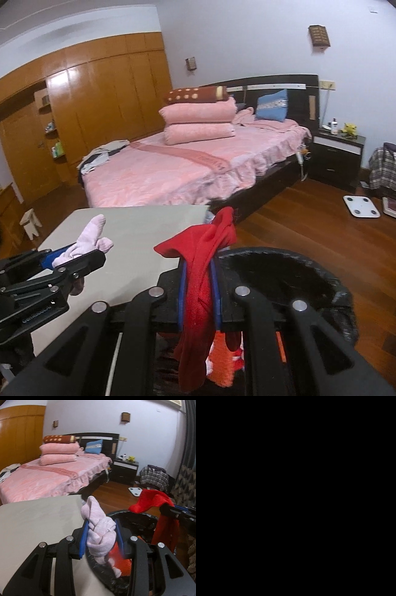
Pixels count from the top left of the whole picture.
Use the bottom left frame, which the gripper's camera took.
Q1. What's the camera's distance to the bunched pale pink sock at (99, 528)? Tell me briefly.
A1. Approximately 9.3 centimeters.

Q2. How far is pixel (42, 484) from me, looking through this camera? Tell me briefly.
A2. Around 71.4 centimeters.

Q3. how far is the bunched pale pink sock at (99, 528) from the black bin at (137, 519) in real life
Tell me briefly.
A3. Just about 35.5 centimeters.

